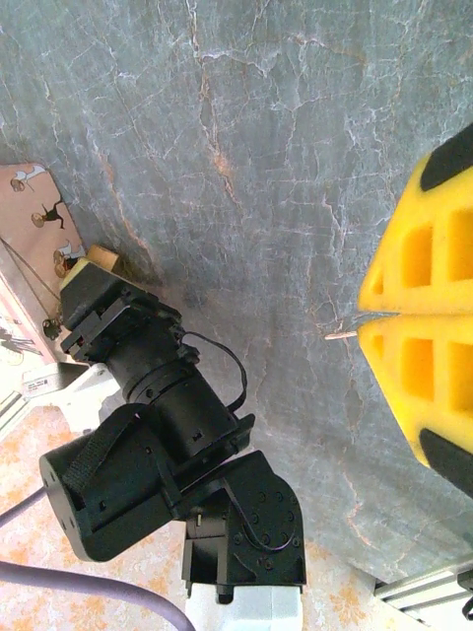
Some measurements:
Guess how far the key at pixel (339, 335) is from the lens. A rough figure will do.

29 cm

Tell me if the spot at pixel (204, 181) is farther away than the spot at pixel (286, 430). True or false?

false

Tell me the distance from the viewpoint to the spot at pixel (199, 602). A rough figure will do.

23 cm

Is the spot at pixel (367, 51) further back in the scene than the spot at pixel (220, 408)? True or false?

false

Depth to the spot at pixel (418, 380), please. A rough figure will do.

7 cm

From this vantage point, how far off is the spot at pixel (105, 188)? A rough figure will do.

31 cm

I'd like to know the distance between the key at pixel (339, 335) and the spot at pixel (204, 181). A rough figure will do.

15 cm

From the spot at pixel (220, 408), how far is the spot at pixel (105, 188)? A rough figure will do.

20 cm

